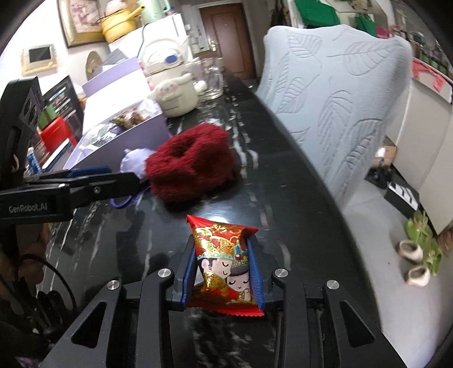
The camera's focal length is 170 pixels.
Q1. Suppose a laser rangefinder on the camera measures both. Which reflection returns later, the red candy wrapper or the red scrunchie?
A1. the red scrunchie

Q2. If a lamp at the camera lit two equally pale objects, which would get more light, the red scrunchie or the red candy wrapper?
A2. the red candy wrapper

